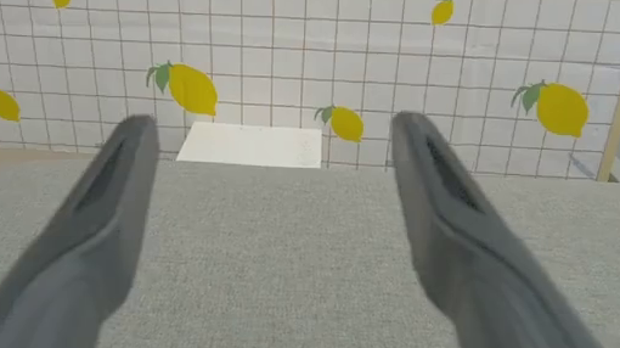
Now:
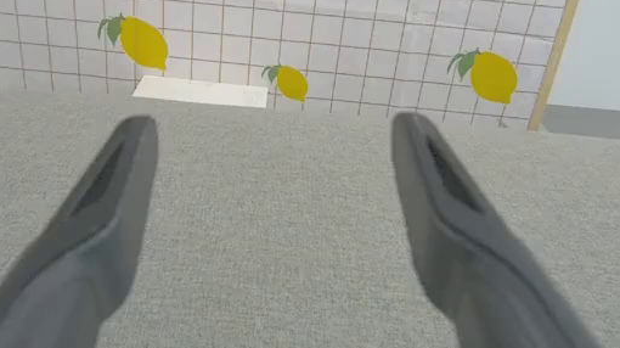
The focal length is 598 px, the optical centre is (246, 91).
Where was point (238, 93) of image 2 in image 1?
[291, 136]
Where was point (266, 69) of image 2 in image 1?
[320, 111]
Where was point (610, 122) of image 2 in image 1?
out of view
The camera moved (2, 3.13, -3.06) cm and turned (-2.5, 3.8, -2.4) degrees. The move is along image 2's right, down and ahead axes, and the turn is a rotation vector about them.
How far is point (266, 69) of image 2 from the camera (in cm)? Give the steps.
Same point in image 1: (320, 111)
Lens distortion: small
Without the rotation = (320, 111) rotated by (2.5, -3.8, 2.4) degrees = (280, 87)
Parallax in y = 87 − 69 = 18 px
Pixels from centre = 87 − 91 = -4 px
Depth = (focal length × move down − pixels from centre × move ahead) ÷ parallax = (598 × 3.13 − (-4) × (-3.06)) ÷ 18 = (1871.74 − 12.24) ÷ 18 = 1859.5 ÷ 18 = 103.3 cm
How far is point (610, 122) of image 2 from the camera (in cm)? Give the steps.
Same point in image 1: out of view, so can't triangulate
Depth by eye ≈ 119.0 cm
